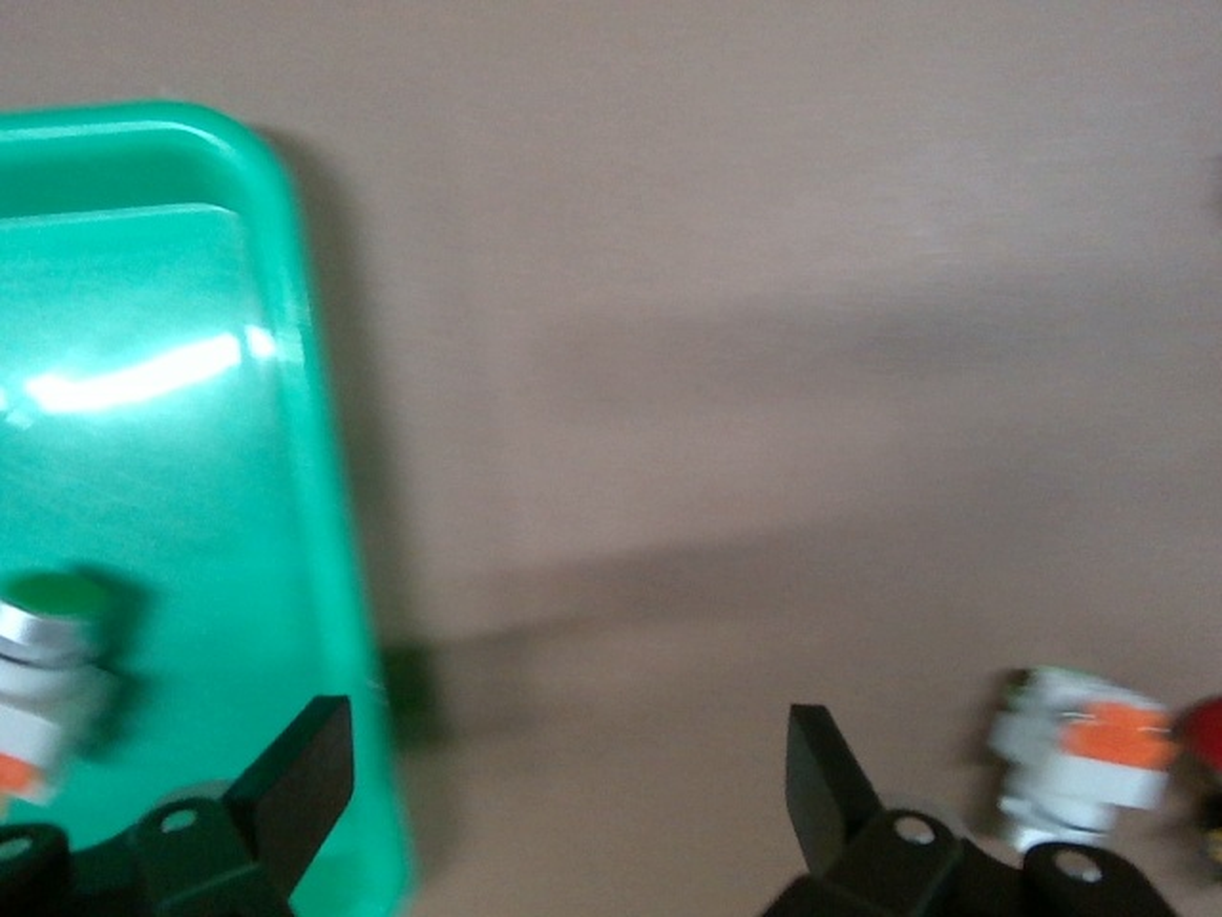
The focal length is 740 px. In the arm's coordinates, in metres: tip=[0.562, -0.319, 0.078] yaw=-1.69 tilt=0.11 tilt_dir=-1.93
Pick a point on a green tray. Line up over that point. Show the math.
Green tray: at (172, 469)
Going straight down, the gripper lands at: (560, 627)
Gap right in the picture ≈ -0.116 m
Gap up in the picture ≈ 0.057 m
Picture right, in the arm's axes = (cos(yaw), sin(yaw)) = (cos(-1.69), sin(-1.69)) = (-0.119, -0.993)
Picture up, in the arm's axes = (-sin(yaw), cos(yaw)) = (0.993, -0.119)
Move = gap right × picture right + gap up × picture up = -0.116 × (-0.119, -0.993) + 0.057 × (0.993, -0.119) = (0.070, 0.108) m
Goal = tip + move = (0.562, -0.319) + (0.070, 0.108) = (0.632, -0.211) m
Distance to move = √(0.070² + 0.108²) = 0.129 m
Lined up before the move (within 0.02 m)? 0.129 ≥ 0.02, so no
